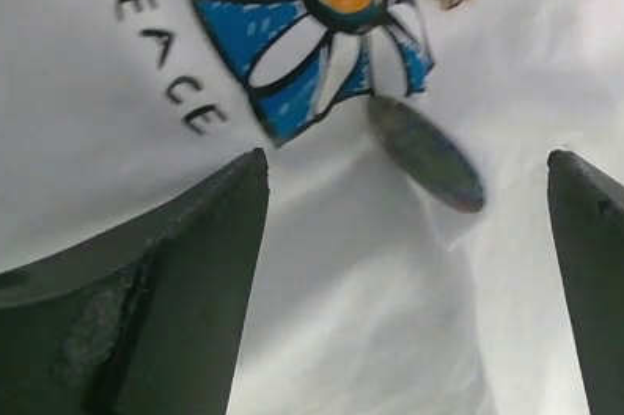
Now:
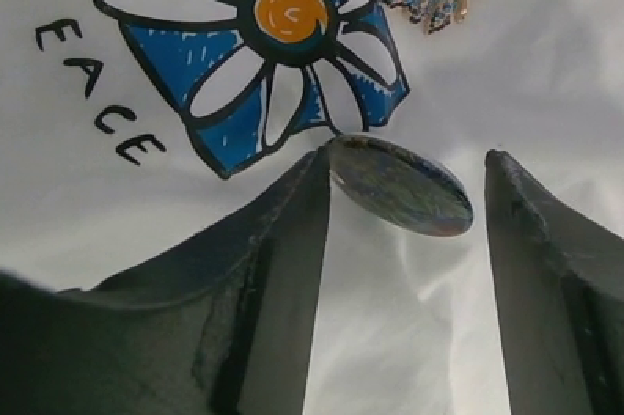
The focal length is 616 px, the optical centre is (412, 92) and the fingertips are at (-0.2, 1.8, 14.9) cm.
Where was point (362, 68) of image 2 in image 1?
[408, 37]
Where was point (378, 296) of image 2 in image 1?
[414, 253]
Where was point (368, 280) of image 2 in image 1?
[406, 238]
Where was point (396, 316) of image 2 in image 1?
[431, 272]
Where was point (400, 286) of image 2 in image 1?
[432, 244]
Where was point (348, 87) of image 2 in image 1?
[396, 55]
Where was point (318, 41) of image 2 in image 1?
[373, 11]
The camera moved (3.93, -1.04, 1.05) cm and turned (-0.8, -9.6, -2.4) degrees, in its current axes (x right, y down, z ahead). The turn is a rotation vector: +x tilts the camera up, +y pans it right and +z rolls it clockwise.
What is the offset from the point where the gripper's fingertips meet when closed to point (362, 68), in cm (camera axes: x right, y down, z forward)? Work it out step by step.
In image 1: (408, 37)
Lens distortion: small
Corrected for the turn = (408, 37) rotated by (0.8, 9.6, 2.4) degrees = (515, 30)
Shift in x = 515 - 362 = 153 px
Pixels from centre = 515 - 412 = 103 px
Depth = (focal length × move right - pixels from centre × move ahead) / shift = (616 × 3.93 - 103 × 1.05) / 153 = (2420.88 - 108.15) / 153 = 2312.73 / 153 = 15.1 cm
Right of the camera = (x - centre x) × depth / focal length = (362 - 412) × 15.1 / 616 = -1.2 cm
Down from the camera = (y - centre y) × depth / focal length = (68 - 92) × 15.1 / 616 = -0.6 cm
From the fingertips = (right, down, depth) - fingertips = (-1.2, -0.6, 15.1) - (-0.2, 1.8, 14.9) = (-1.0, -2.4, 0.2) cm
Would the fingertips close on that exact spot? no
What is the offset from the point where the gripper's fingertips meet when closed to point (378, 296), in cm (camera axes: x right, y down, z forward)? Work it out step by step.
In image 1: (414, 253)
Lens distortion: small
Corrected for the turn = (414, 253) rotated by (0.8, 9.6, 2.4) degrees = (511, 248)
Shift in x = 511 - 378 = 133 px
Pixels from centre = 511 - 412 = 99 px
Depth = (focal length × move right - pixels from centre × move ahead) / shift = (616 × 3.93 - 99 × 1.05) / 133 = (2420.88 - 103.95) / 133 = 2316.93 / 133 = 17.4 cm
Right of the camera = (x - centre x) × depth / focal length = (378 - 412) × 17.4 / 616 = -1.0 cm
Down from the camera = (y - centre y) × depth / focal length = (296 - 92) × 17.4 / 616 = 5.8 cm
From the fingertips = (right, down, depth) - fingertips = (-1.0, 5.8, 17.4) - (-0.2, 1.8, 14.9) = (-0.8, 4.0, 2.5) cm
Would the fingertips close on that exact spot? no
